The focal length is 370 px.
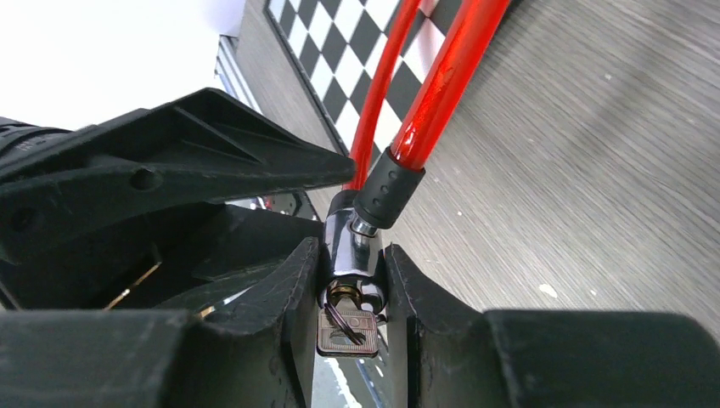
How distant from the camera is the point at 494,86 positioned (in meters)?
0.250

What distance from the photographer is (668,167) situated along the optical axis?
18.0 cm

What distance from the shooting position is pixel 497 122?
252 millimetres

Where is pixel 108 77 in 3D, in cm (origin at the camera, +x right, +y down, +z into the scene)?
(-45.5, -22.8, 65.1)

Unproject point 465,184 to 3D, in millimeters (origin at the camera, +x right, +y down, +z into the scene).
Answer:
(79, -16, 280)

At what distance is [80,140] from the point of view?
4.85 inches

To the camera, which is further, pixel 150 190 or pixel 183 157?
pixel 183 157

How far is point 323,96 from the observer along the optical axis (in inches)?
15.29

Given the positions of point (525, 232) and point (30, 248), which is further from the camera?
point (525, 232)

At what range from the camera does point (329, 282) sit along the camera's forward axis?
0.121 meters

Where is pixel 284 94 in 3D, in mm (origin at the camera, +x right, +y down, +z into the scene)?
(-106, -152, 504)

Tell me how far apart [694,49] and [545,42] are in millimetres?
72

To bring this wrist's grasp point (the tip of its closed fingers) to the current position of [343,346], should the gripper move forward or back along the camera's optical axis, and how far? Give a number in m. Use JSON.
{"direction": "back", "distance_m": 0.034}

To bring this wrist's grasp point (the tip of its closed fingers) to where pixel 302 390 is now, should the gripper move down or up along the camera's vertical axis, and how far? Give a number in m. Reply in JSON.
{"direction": "down", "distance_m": 0.026}

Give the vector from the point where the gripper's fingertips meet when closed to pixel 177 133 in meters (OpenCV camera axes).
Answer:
(-0.076, -0.047, 0.007)

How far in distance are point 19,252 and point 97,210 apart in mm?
22

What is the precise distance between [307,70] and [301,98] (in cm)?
6.4

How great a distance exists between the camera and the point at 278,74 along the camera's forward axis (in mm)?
512

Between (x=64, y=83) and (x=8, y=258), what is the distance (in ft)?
2.290

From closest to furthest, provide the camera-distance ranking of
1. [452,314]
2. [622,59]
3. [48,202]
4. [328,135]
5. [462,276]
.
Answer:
[452,314]
[48,202]
[622,59]
[462,276]
[328,135]

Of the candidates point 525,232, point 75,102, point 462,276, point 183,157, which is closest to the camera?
point 183,157

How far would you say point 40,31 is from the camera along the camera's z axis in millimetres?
555

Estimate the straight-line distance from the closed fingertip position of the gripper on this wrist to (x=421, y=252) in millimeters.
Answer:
187

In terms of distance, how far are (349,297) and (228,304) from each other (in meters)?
0.047

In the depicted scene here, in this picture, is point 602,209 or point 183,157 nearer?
point 183,157

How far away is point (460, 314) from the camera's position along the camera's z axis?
0.249 ft

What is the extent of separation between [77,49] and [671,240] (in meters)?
0.793
